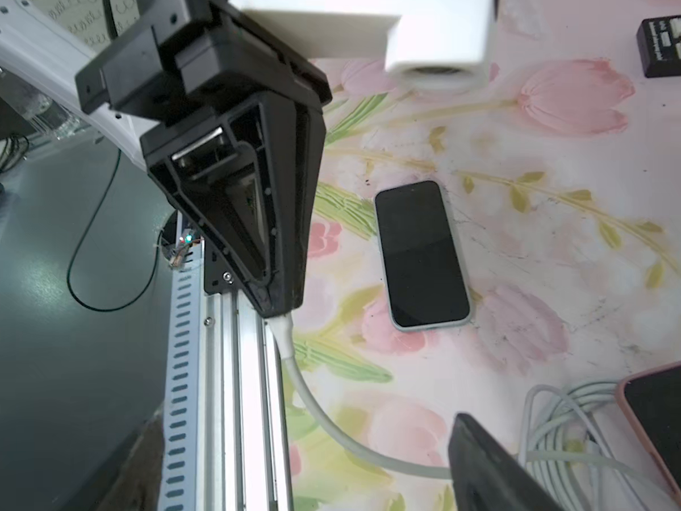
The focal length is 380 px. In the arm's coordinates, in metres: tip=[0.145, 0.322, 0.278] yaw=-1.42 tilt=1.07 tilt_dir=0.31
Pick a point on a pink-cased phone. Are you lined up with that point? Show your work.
Pink-cased phone: pixel (622, 402)
Where the gripper would land if it went straight down: (396, 477)
Offset right in the image ≈ 0.165 m
Offset up in the image ≈ 0.041 m
Image right, in the arm's axes = (cos(yaw), sin(yaw)) = (cos(-1.42), sin(-1.42)) = (0.150, -0.989)
Image up, in the arm's axes = (-sin(yaw), cos(yaw)) = (0.989, 0.150)
Move = offset right × image right + offset up × image up = 0.165 × (0.150, -0.989) + 0.041 × (0.989, 0.150) = (0.065, -0.157) m
Goal = tip + move = (0.145, 0.322) + (0.065, -0.157) = (0.210, 0.165) m
Distance to move = √(0.065² + (-0.157)²) = 0.170 m
Lined up (within 0.02 m)? 0.170 ≥ 0.02, so no
